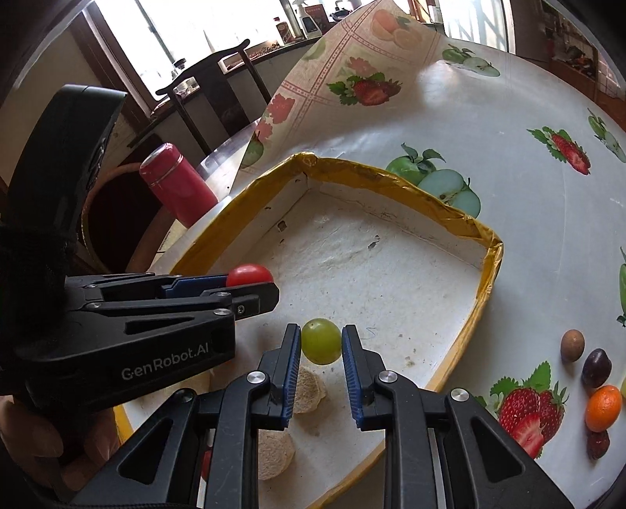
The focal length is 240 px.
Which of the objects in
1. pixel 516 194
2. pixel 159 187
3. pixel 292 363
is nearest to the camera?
pixel 292 363

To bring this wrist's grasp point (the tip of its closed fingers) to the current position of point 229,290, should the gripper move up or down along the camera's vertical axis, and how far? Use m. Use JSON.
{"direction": "up", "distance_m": 0.025}

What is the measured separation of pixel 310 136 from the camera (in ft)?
0.860

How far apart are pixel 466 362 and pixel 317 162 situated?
0.190 metres

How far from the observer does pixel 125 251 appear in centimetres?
110.1

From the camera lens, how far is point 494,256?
0.115 meters

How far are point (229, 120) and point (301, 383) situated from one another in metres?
1.143

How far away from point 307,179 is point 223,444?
0.216 meters

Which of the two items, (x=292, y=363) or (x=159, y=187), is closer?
(x=292, y=363)

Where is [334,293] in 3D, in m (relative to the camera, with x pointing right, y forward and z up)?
(0.011, 0.175, -0.017)

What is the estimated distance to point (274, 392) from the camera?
7.6cm

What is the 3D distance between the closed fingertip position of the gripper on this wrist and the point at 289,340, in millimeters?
26

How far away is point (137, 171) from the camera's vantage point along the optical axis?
0.863 meters

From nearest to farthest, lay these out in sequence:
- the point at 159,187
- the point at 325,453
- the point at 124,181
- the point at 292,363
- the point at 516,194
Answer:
the point at 292,363
the point at 325,453
the point at 516,194
the point at 159,187
the point at 124,181

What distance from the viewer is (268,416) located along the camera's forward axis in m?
0.066

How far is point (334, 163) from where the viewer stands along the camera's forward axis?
0.600ft

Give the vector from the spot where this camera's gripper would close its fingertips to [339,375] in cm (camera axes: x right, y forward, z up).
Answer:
(1.2, 1.5, -3.1)

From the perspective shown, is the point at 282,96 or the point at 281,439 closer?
the point at 281,439

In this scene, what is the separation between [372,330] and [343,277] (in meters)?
0.046

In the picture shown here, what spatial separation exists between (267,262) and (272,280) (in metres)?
0.049

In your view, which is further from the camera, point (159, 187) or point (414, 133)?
point (159, 187)

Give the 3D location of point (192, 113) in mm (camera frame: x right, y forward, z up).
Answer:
(-577, 810, 707)

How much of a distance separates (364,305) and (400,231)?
2.59 inches

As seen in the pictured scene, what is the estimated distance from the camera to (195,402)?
0.062 metres

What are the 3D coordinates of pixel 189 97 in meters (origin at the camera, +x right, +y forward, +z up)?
(-0.576, 0.749, 0.766)

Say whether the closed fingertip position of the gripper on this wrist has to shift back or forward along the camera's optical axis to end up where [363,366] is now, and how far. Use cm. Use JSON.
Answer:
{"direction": "back", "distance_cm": 4.5}

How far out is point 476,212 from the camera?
15.8cm
